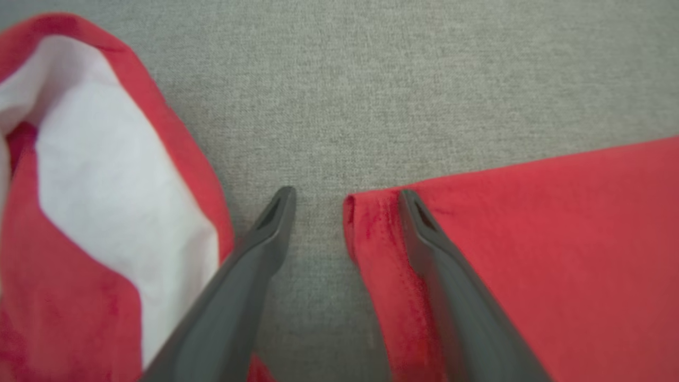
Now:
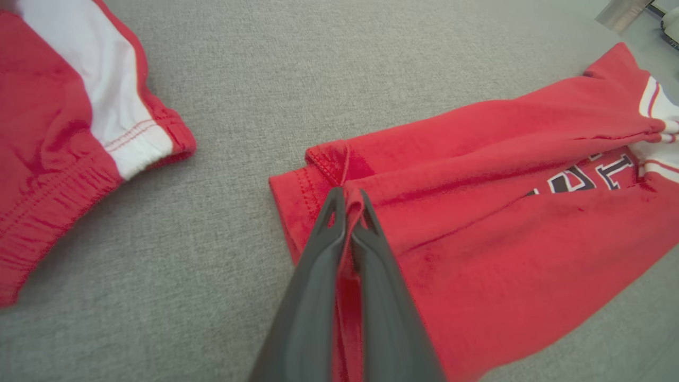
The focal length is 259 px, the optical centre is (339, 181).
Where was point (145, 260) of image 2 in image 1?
out of view
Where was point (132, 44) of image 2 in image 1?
[216, 230]
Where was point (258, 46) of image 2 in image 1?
[420, 158]
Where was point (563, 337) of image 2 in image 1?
out of view
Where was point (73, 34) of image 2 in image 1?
[121, 215]
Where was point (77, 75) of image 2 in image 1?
[131, 311]
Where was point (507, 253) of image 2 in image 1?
out of view
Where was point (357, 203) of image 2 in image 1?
moved
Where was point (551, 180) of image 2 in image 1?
out of view
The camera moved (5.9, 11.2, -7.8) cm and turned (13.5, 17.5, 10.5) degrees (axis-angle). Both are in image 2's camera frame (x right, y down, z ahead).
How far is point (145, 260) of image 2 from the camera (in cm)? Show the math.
Match in image 1: out of view, so can't triangulate
Depth by eye: about 10.7 cm
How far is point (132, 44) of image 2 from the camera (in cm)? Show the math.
Match in image 1: (216, 230)
Lens distortion: too large to triangulate
Depth by eye: about 13.3 cm
